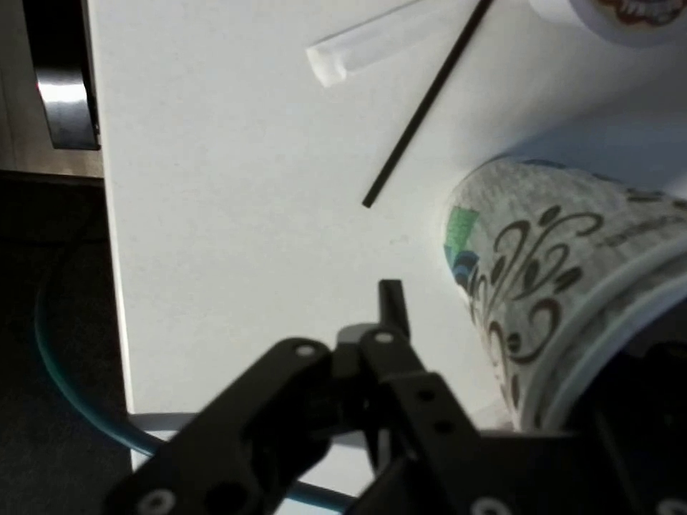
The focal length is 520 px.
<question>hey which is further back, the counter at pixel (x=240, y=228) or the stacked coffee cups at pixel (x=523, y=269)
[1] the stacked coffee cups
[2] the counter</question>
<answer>2</answer>
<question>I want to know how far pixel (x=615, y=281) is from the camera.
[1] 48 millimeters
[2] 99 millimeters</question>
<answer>2</answer>
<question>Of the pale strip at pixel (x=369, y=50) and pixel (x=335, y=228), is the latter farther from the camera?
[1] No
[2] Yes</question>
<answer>2</answer>
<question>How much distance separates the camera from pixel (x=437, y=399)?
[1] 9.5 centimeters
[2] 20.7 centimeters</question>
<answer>1</answer>
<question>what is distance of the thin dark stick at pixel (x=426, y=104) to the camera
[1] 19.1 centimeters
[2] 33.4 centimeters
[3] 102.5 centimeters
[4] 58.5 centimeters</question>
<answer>1</answer>
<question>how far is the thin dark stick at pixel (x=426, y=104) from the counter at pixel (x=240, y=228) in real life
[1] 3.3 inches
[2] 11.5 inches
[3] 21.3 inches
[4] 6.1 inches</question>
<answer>1</answer>
